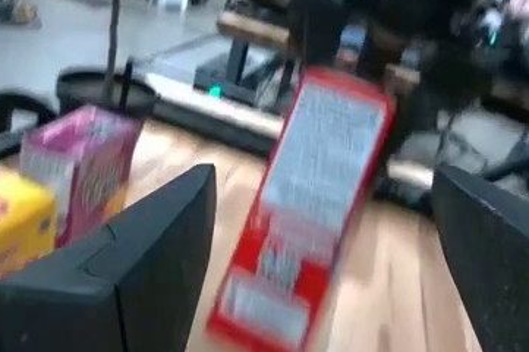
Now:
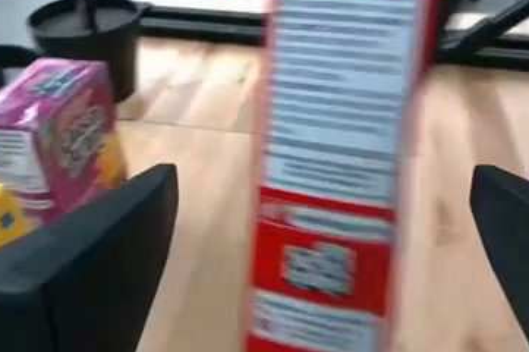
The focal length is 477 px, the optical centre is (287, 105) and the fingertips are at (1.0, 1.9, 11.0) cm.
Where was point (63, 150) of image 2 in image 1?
[88, 185]
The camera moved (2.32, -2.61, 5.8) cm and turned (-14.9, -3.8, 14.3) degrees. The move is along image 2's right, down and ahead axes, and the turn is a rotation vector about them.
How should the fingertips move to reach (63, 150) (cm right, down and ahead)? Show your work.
Same point in image 1: (88, 185)
Lens distortion: small
With the camera's turn undone = (88, 185) rotated by (14.9, 3.8, -14.3) degrees = (137, 102)
Parallax in x = 137 − 63 = 74 px
Pixels from centre = 137 − 287 = -150 px
Depth = (focal length × move right − pixels from centre × move ahead) ÷ parallax = (477 × 2.32 − (-150) × 5.8) ÷ 74 = (1106.64 − (-870)) ÷ 74 = 1976.64 ÷ 74 = 26.7 cm
Right of the camera = (x − centre x) × depth ÷ focal length = (63 − 287) × 26.7 ÷ 477 = -12.5 cm
Down from the camera = (y − centre y) × depth ÷ focal length = (150 − 105) × 26.7 ÷ 477 = 2.5 cm
Offset = (right, down, depth) − fingertips = (-12.5, 2.5, 26.7) − (1.0, 1.9, 11.0) = (-13.5, 0.6, 15.7) cm
Between the fingers? no
